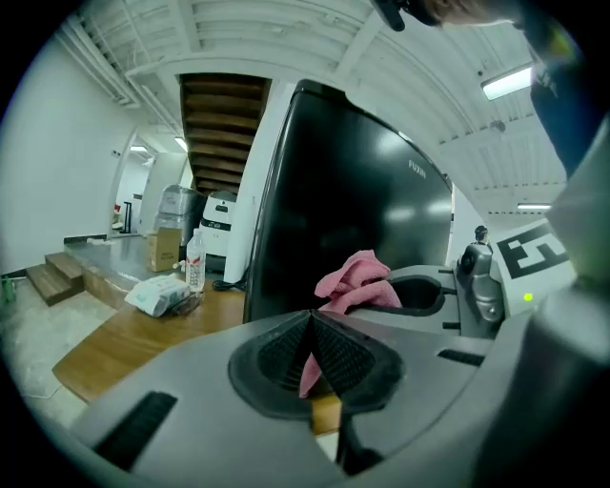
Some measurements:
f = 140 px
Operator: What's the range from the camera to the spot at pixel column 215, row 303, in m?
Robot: around 0.426 metres
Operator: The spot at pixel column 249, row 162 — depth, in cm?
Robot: around 113.4 centimetres
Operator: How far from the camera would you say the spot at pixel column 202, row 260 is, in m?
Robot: around 0.450 metres
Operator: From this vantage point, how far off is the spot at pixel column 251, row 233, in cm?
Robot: around 145.8 centimetres
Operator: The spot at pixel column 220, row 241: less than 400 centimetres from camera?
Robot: yep
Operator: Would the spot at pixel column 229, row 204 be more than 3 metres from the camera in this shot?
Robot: nope
